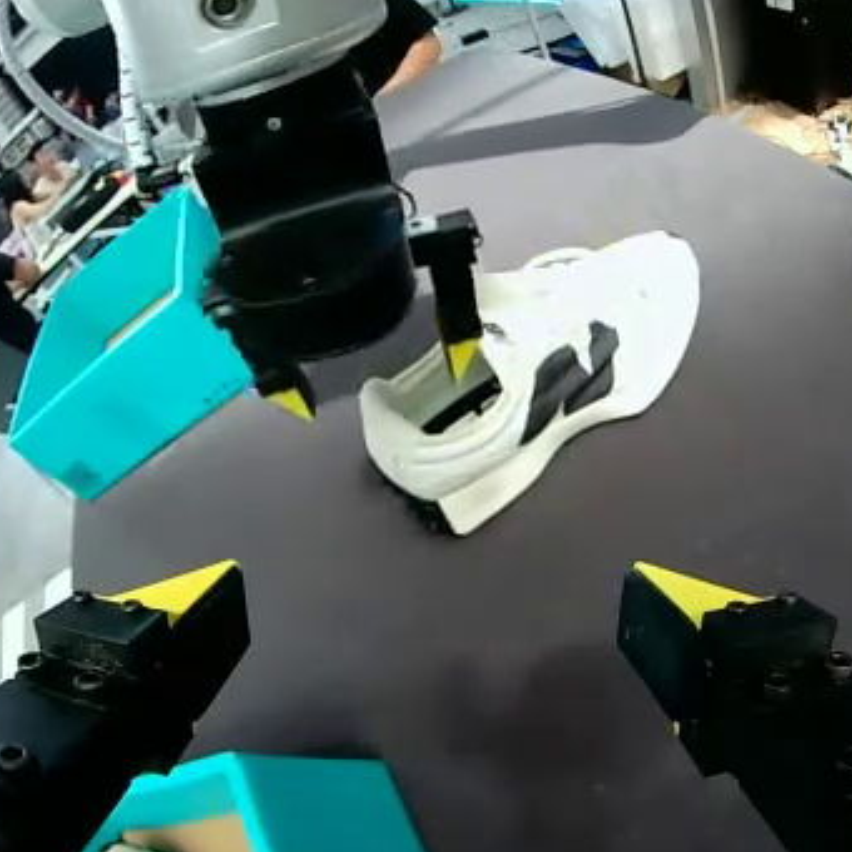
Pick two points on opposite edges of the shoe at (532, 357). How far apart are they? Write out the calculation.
Physical span ~ 12.7 cm
Edge pixels: (479, 280), (583, 430)
Span in pixels = sqrt((583 - 479)**2 + (430 - 280)**2) = 183 px
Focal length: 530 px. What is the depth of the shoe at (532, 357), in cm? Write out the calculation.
Distance from the camera = focal length * physical span / span in pixels = 530 * 12.7 / 183 = 36.8 cm
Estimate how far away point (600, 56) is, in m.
1.98
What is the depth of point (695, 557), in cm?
28.8
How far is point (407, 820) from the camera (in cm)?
23.8
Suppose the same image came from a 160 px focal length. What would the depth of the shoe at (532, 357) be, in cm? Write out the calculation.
Distance from the camera = focal length * physical span / span in pixels = 160 * 12.7 / 183 = 11.1 cm
